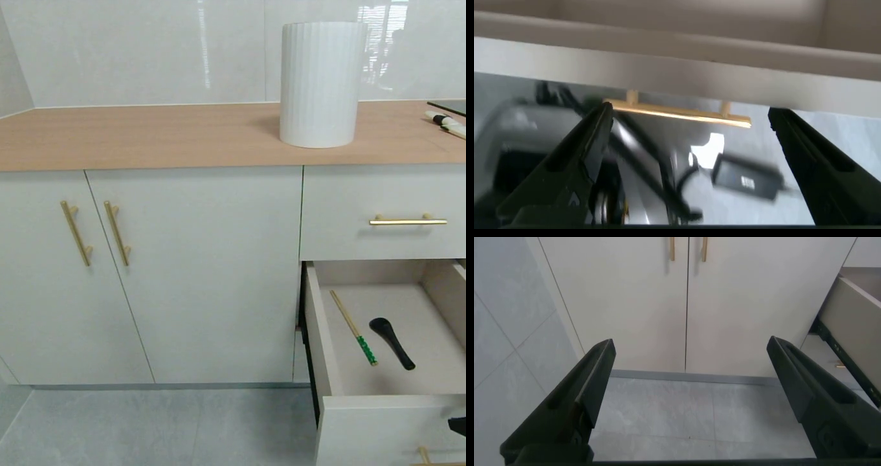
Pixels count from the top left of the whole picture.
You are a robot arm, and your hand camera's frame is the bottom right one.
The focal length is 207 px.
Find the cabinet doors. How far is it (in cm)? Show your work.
Pixel: (684, 300)
Edges: (565, 304), (686, 304)
Span in the image = 686 - 565 = 121 px
Physical span ≈ 41.2 cm
Distance from the camera = focal length * physical span / span in the image = 207 * 41.2 / 121 = 70.5 cm
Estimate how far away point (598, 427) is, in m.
0.848
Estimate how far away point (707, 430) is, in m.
0.835
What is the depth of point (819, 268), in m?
0.560
